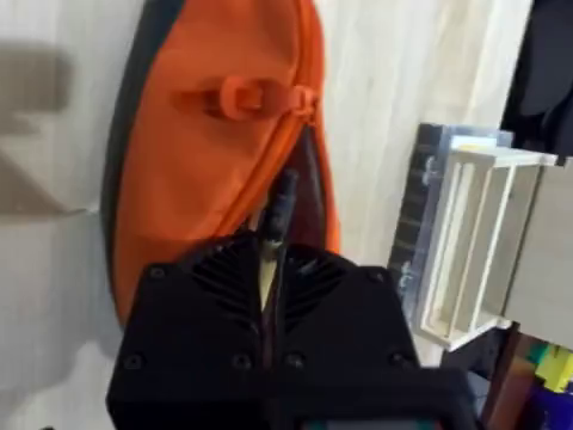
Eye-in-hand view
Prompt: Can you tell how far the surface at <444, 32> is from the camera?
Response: Somewhere near 16.2 in.

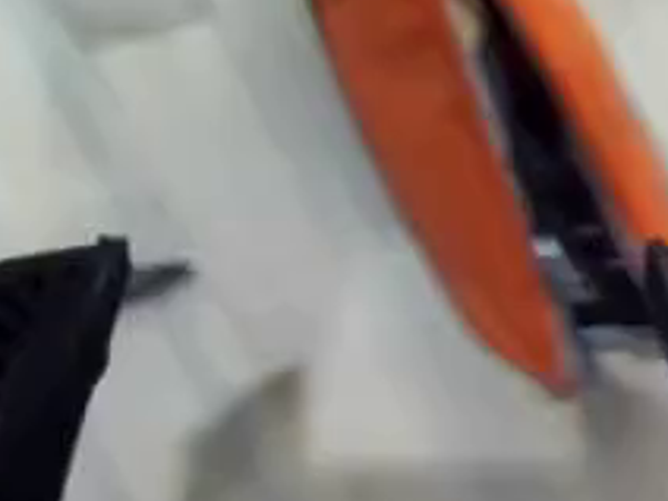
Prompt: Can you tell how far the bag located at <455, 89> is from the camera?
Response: Somewhere near 14.2 in.

